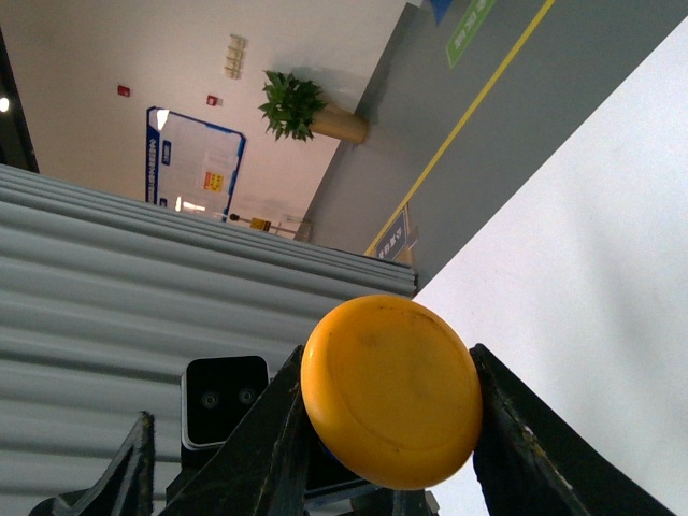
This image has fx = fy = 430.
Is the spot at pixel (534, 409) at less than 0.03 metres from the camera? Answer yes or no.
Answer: no
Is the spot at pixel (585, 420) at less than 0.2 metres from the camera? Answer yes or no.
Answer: no
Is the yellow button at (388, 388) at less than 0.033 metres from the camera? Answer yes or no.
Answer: no
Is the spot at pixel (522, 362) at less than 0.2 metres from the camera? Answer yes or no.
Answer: no
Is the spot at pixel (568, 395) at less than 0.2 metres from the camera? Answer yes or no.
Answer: no
